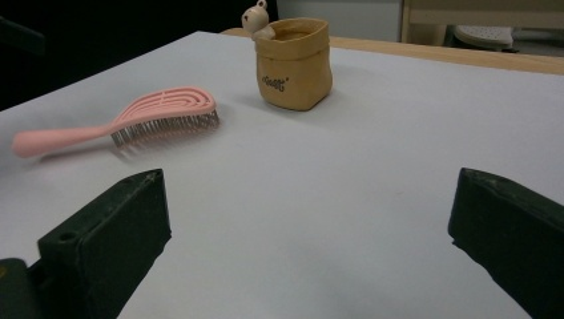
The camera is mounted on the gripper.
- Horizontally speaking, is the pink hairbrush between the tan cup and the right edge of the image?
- no
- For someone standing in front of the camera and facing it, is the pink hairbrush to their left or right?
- right
